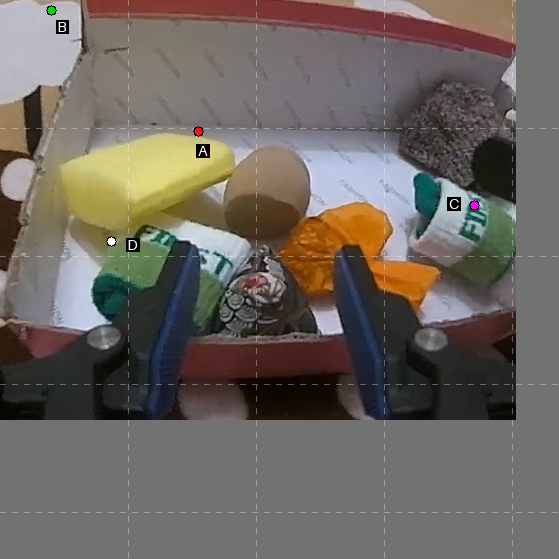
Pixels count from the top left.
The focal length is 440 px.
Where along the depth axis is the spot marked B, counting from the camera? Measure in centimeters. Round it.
From where the picture was taken, the spot marked B is about 37 cm away.
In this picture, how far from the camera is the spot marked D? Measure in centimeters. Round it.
In camera coordinates, the spot marked D has a depth of 21 cm.
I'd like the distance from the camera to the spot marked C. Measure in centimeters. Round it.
Measured from the camera, the spot marked C is 20 cm away.
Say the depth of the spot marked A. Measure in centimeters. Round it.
The depth of the spot marked A is 27 cm.
